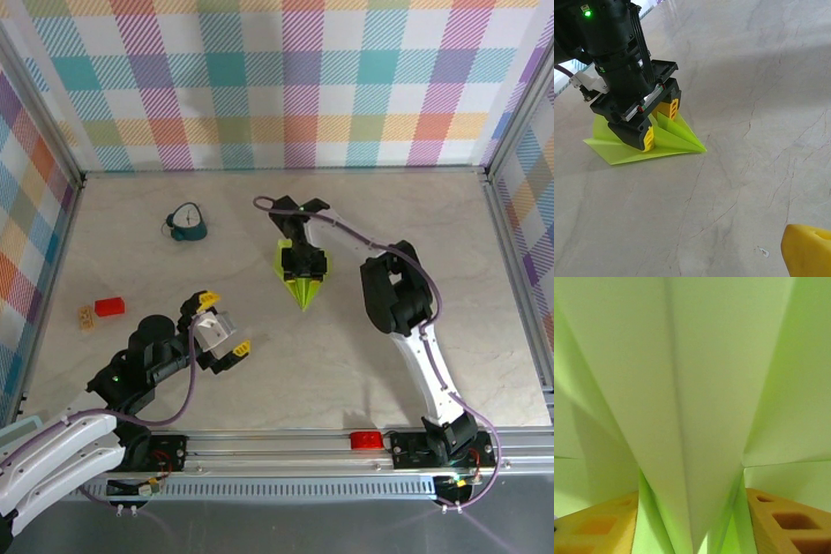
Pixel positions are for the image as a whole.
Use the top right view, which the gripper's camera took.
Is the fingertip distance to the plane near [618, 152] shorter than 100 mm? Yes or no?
no
